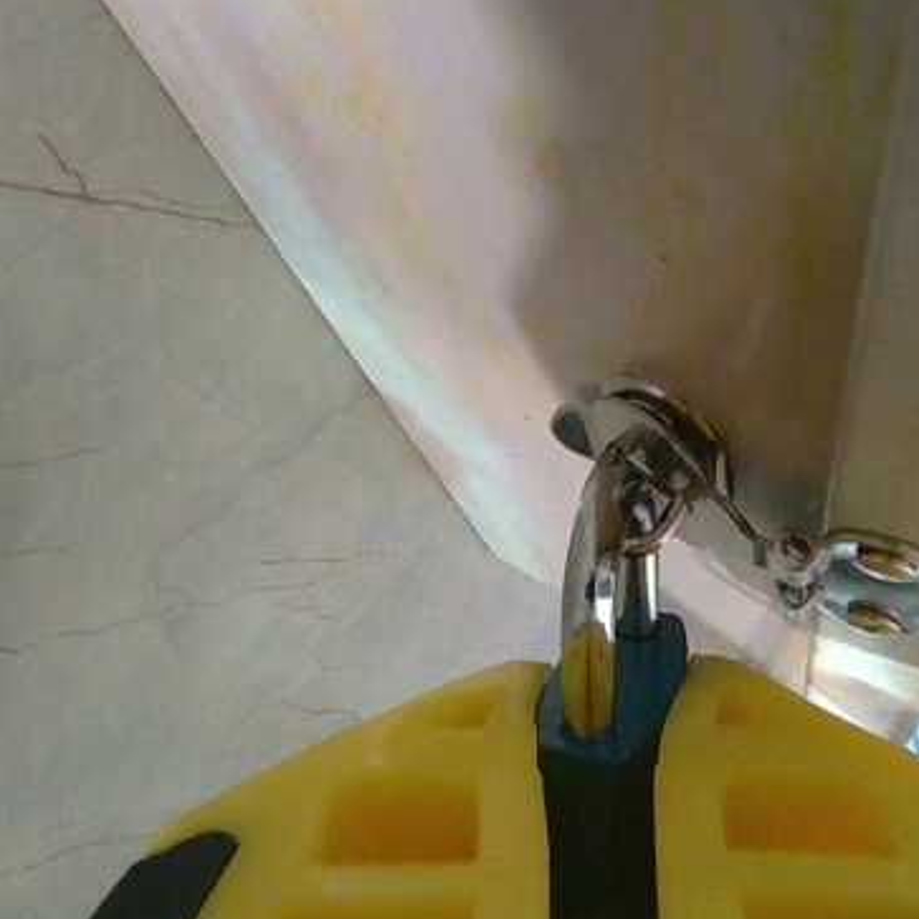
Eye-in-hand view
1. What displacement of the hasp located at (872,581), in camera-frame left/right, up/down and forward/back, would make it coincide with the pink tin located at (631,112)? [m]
0.021 m left / 0.034 m up / 0.025 m back
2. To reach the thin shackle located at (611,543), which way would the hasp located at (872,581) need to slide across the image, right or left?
Left
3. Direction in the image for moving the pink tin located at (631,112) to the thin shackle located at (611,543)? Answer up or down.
Down
